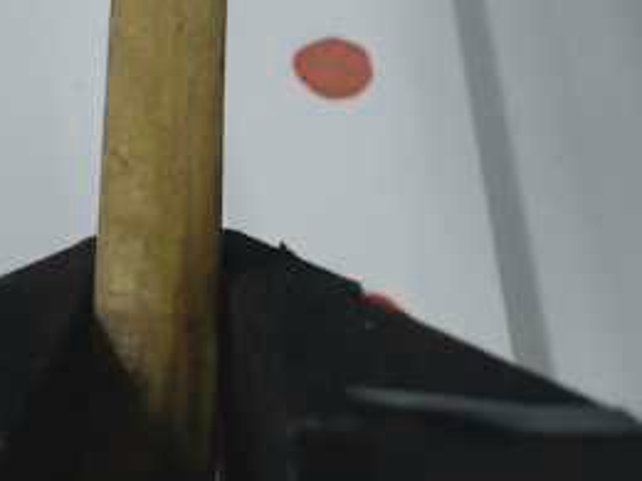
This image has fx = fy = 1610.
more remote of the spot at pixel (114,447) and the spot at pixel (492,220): the spot at pixel (492,220)
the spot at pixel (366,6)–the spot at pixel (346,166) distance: 42 millimetres
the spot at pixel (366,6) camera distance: 361 millimetres
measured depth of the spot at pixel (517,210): 357 millimetres
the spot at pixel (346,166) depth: 342 millimetres
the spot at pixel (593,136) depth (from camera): 367 millimetres
